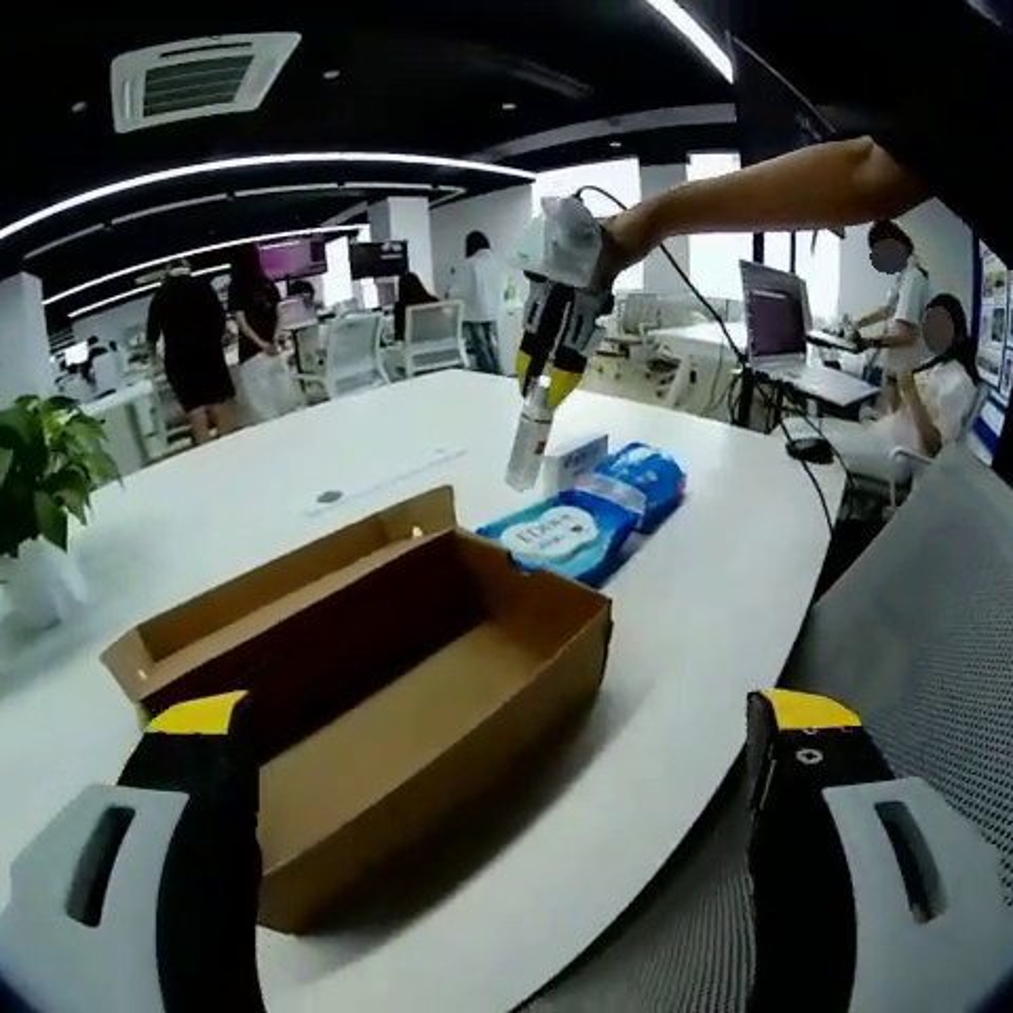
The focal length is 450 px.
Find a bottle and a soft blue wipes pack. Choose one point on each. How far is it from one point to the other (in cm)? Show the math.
Bottle: pixel (534, 423), depth ~ 44.4 cm
Soft blue wipes pack: pixel (577, 532), depth ~ 45.7 cm
Gap in the image plane ~ 12.0 cm
Depth gap = 45.7 - 44.4 = 1.3 cm
Distance = sqrt(gap in the image plane**2 + depth gap**2) = sqrt(12.0**2 + 1.3**2) = 12.1 cm
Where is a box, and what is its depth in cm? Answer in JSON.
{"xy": [402, 659], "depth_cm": 35.0}
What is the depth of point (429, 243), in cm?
621.3
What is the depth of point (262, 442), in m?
0.899
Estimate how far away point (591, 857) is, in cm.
20.0
